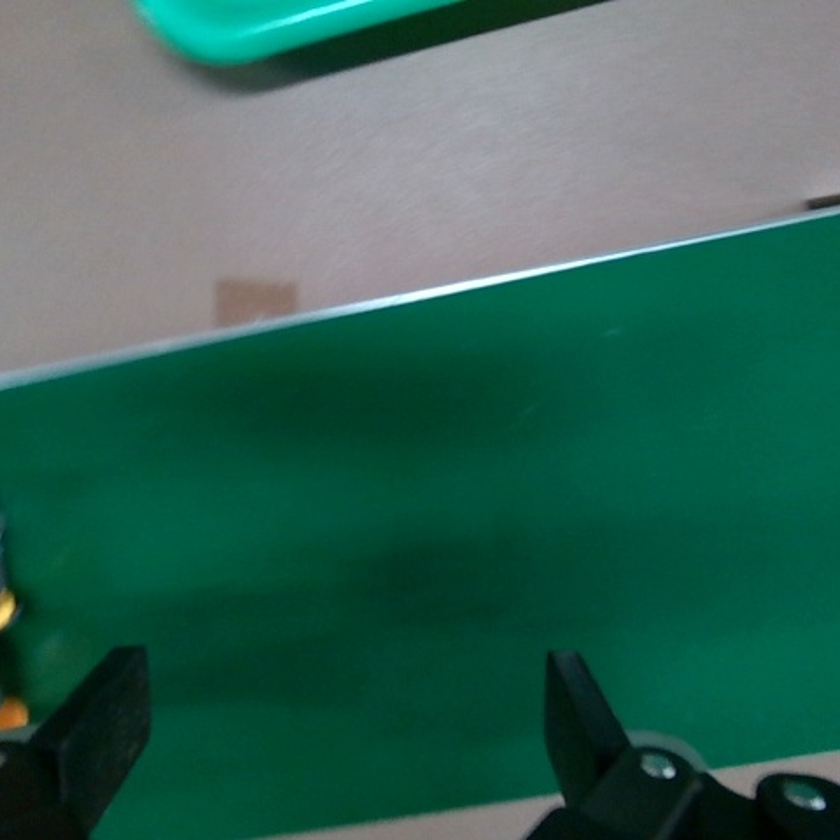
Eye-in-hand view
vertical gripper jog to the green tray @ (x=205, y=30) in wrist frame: 6.6 inches up
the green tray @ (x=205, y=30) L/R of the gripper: left
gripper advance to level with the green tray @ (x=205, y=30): 2.0 inches
